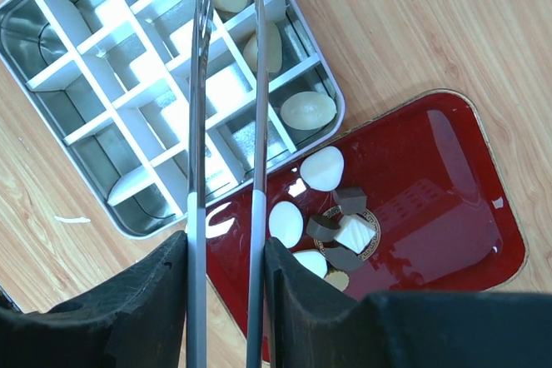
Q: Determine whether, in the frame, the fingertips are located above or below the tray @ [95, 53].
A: In the frame, the fingertips are below the tray @ [95, 53].
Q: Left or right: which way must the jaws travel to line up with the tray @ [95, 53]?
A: Should be left.
